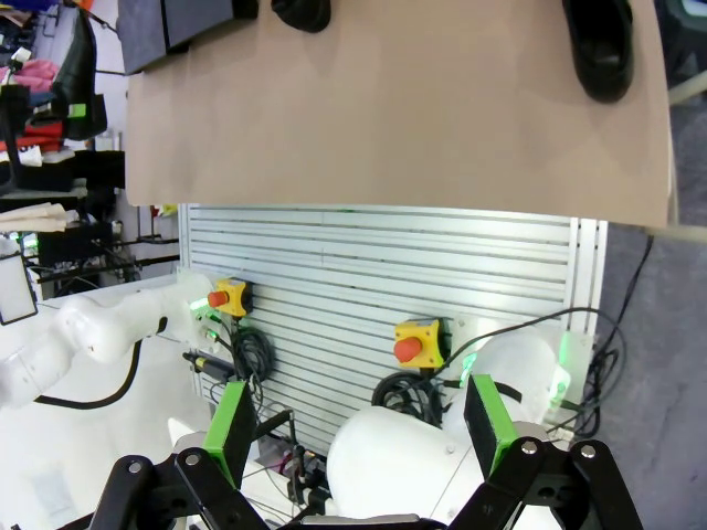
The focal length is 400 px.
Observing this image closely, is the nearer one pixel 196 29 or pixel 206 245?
pixel 196 29

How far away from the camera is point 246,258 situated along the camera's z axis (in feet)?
3.128

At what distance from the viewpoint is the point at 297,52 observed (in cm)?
61.0

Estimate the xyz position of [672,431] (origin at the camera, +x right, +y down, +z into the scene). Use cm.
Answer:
(116.7, 57.4, 104.2)

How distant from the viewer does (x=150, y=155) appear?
895 millimetres

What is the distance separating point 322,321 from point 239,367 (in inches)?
11.54

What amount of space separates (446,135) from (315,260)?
0.419 metres

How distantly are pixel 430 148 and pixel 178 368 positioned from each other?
1.981 meters

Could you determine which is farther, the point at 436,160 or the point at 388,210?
the point at 388,210

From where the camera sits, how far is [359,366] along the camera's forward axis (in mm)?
819

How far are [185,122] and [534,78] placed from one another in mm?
713

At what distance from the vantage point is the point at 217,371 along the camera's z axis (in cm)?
105.2

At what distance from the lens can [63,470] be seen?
4.861ft

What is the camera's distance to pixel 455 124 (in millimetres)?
496

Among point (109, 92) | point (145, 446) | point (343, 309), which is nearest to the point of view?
point (343, 309)

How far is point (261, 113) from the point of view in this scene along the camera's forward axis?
26.53 inches

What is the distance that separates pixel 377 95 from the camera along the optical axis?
1.801 ft

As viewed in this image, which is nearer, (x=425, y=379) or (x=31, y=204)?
(x=425, y=379)

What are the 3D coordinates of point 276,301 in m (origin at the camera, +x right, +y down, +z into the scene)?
(-0.176, 0.065, 0.918)

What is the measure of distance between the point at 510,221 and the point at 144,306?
31.91 inches

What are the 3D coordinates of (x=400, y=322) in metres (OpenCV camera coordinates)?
(0.090, 0.092, 0.750)

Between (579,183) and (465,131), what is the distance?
16.2cm

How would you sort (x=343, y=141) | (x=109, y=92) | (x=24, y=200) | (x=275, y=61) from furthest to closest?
(x=109, y=92) > (x=24, y=200) > (x=275, y=61) > (x=343, y=141)
